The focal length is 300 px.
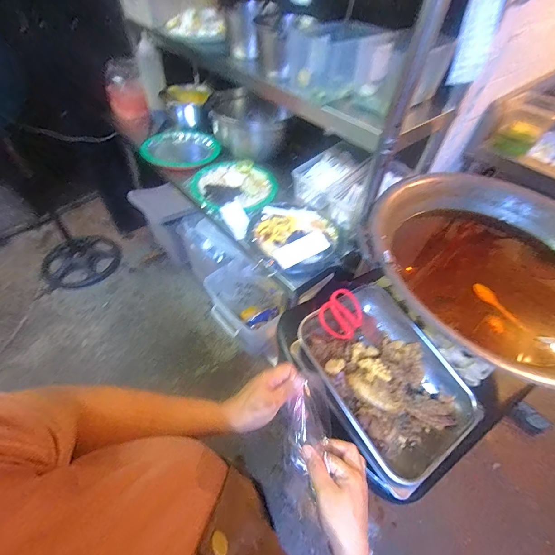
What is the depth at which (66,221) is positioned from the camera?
74.59 inches

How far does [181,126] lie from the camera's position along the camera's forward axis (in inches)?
43.51

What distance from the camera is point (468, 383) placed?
610 mm

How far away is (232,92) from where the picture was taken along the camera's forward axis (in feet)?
3.203

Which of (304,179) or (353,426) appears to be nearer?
(353,426)

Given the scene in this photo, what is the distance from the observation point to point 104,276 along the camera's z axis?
5.393ft

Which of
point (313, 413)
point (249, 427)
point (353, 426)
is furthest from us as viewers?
point (313, 413)

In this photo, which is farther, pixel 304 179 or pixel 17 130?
pixel 17 130

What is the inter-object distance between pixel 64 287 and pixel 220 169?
118.2cm

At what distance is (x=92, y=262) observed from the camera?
1675 mm

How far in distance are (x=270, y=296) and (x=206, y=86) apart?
0.845 metres

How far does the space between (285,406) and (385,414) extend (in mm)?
230

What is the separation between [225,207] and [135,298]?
1035mm

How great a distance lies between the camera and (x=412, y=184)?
2.418 ft

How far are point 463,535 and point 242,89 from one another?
1.800m

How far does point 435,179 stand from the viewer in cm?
75.7

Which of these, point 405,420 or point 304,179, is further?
point 304,179

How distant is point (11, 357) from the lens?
51.61 inches

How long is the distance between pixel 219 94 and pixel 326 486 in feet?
3.630

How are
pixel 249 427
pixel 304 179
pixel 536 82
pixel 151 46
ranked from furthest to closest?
pixel 536 82
pixel 151 46
pixel 304 179
pixel 249 427

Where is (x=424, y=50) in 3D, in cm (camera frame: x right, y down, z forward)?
(23.7, -36.6, 47.8)

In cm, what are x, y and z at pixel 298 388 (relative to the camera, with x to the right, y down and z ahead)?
(3.1, 16.4, 43.7)

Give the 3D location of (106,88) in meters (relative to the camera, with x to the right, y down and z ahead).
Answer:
(-0.639, -0.703, 1.104)
